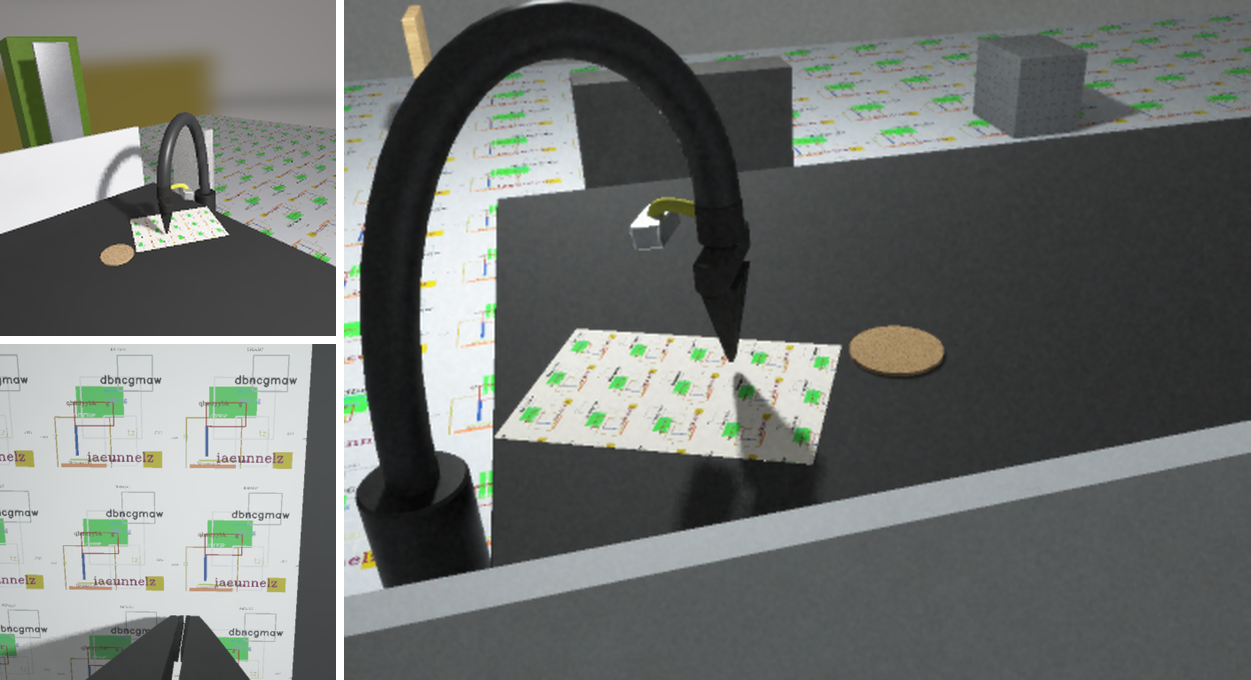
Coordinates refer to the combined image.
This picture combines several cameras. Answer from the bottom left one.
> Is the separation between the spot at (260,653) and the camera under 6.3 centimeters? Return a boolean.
False
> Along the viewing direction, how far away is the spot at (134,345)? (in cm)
~13.1 centimeters
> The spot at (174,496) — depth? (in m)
~0.136 meters
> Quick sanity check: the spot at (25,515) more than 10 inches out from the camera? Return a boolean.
False
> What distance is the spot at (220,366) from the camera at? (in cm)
~12.6 centimeters
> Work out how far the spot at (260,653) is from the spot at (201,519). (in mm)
~83 millimeters
